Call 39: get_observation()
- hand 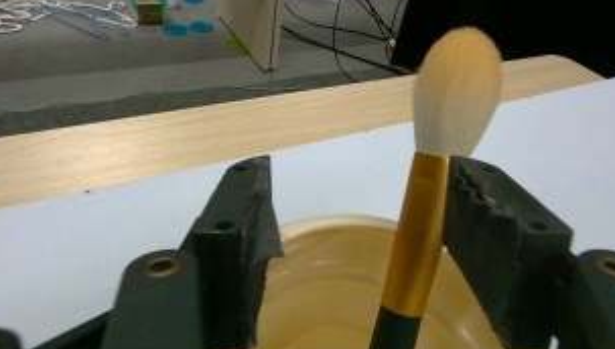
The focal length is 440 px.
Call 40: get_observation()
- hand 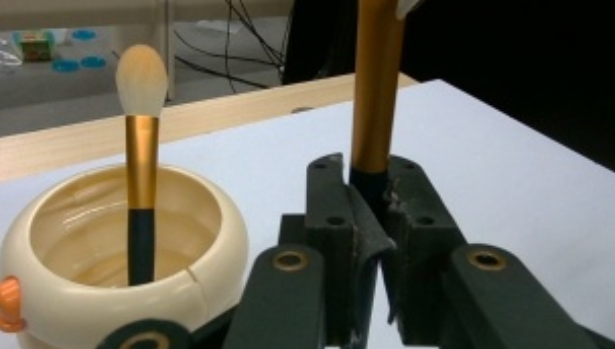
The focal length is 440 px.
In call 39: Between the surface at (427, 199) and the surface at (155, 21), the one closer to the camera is the surface at (427, 199).
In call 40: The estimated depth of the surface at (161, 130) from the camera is forty-seven centimetres.
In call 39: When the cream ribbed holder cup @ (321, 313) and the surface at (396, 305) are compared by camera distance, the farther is the cream ribbed holder cup @ (321, 313).
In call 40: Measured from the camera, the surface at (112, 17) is one hundred fifty centimetres away.
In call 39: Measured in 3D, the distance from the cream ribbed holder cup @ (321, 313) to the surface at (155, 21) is two hundred two centimetres.
